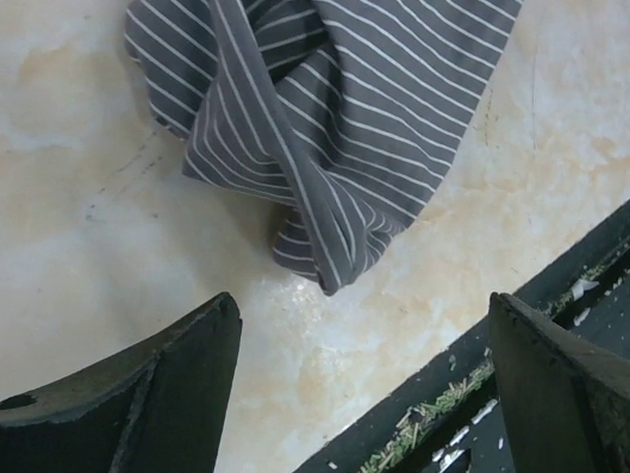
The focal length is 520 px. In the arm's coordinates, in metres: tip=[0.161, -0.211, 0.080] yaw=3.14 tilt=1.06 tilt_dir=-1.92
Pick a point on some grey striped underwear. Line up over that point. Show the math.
Grey striped underwear: at (318, 58)
Going straight down, the gripper lands at: (271, 302)
Error right in the image ~ -0.006 m, ignoring height (the point only appears right of the landing spot because of the viewpoint)
Error up in the image ~ 0.080 m
Image right, in the arm's axes = (cos(yaw), sin(yaw)) = (cos(3.14), sin(3.14)) = (-1.000, 0.002)
Image up, in the arm's axes = (-sin(yaw), cos(yaw)) = (-0.002, -1.000)
Move = error right * image right + error up * image up = -0.006 * (-1.000, 0.002) + 0.080 * (-0.002, -1.000) = (0.006, -0.080) m
Target = tip + move = (0.161, -0.211) + (0.006, -0.080) = (0.167, -0.291) m
Distance to move = sqrt(0.006**2 + (-0.080)**2) = 0.080 m
Lined up before moving (within 0.02 m)? 0.080 >= 0.02, so no
